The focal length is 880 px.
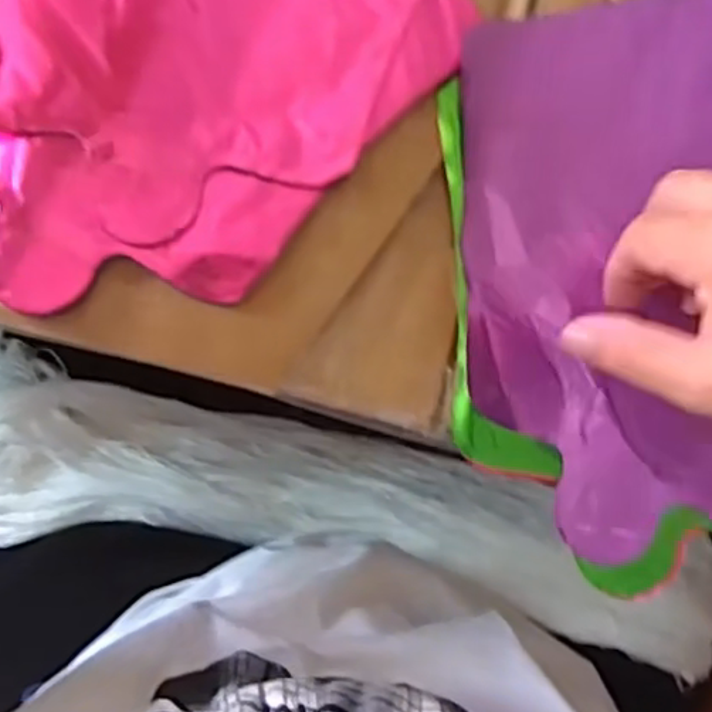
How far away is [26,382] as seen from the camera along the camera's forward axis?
1.639 feet

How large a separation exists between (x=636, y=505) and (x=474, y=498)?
210mm

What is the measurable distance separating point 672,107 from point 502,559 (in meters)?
0.29

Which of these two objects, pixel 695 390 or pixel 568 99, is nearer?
pixel 695 390

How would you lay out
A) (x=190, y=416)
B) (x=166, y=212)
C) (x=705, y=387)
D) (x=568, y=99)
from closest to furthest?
(x=705, y=387) < (x=166, y=212) < (x=568, y=99) < (x=190, y=416)

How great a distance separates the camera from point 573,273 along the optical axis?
372 millimetres

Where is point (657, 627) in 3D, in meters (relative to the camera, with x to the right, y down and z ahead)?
(0.183, 0.165, 0.541)

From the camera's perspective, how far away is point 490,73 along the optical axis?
37.0cm

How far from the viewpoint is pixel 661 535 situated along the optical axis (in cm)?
36.7

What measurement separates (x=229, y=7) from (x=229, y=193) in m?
0.08

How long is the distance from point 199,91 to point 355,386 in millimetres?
135

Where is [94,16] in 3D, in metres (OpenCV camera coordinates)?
(-0.104, -0.135, 0.346)

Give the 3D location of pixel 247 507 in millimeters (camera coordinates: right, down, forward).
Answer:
(-66, 92, 528)

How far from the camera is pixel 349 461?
1.952 feet

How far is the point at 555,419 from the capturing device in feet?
1.19

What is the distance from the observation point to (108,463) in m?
0.51

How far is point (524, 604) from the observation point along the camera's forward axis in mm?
540

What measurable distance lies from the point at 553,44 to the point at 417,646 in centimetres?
27.9

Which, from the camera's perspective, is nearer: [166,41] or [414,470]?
[166,41]

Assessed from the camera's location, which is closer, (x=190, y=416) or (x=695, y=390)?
(x=695, y=390)

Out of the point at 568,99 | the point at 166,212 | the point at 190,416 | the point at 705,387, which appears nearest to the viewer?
the point at 705,387

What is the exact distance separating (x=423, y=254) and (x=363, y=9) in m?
0.10

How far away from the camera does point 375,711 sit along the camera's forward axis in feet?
1.01
